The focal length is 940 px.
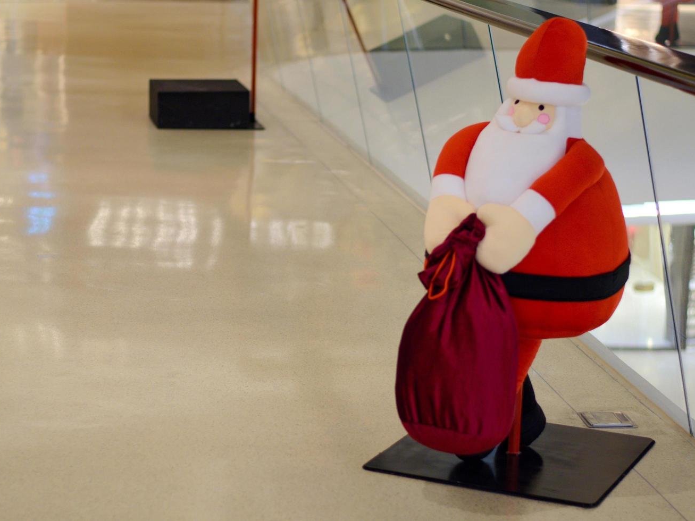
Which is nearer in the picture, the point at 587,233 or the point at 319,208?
the point at 587,233

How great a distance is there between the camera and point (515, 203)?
1.85m

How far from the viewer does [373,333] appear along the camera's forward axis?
10.2 ft

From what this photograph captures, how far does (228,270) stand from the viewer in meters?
3.67

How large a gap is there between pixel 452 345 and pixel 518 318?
0.63ft

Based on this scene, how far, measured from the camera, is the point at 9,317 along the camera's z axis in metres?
3.11

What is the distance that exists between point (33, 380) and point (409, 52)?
2992 mm

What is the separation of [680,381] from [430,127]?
2.35m

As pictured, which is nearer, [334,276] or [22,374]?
[22,374]

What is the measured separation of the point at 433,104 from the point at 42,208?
192cm

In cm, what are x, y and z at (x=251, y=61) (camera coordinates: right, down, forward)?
(-101, -209, 987)

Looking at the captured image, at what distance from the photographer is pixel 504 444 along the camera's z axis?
7.40 feet

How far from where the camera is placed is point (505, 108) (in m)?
1.98

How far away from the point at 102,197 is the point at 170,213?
0.45 metres

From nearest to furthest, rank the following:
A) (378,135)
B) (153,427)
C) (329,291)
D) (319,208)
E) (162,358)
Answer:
(153,427) < (162,358) < (329,291) < (319,208) < (378,135)

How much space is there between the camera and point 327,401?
2.61 m

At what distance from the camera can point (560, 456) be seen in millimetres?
2258

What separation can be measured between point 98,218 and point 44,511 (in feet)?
8.04

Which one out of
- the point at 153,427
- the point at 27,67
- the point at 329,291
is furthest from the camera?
the point at 27,67

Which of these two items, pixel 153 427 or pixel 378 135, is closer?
pixel 153 427

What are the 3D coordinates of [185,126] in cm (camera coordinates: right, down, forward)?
(-112, -93, 655)

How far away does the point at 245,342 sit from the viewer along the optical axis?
2.99 m

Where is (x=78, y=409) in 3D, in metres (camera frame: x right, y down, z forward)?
(-0.71, 0.39, 2.49)
